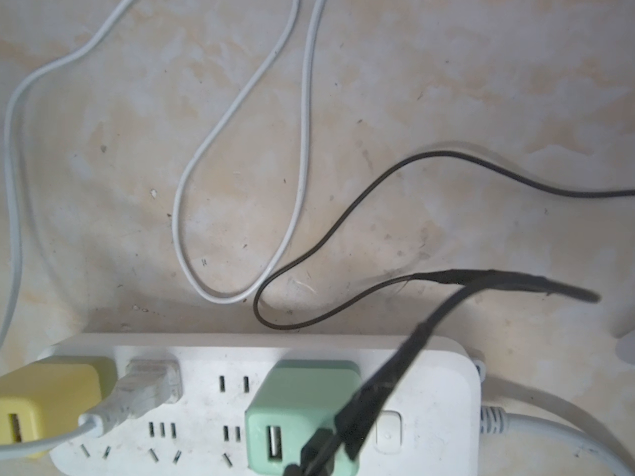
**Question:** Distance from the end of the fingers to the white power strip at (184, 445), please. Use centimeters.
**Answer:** 10.6 cm

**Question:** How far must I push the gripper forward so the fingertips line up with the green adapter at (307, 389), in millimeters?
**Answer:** 36 mm

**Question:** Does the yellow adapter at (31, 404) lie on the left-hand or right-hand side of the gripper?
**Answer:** Left

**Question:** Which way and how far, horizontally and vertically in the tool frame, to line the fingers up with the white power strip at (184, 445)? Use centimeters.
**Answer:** Left 6.4 cm, then down 6.5 cm

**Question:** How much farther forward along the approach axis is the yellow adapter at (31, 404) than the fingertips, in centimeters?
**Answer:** 3.3 cm

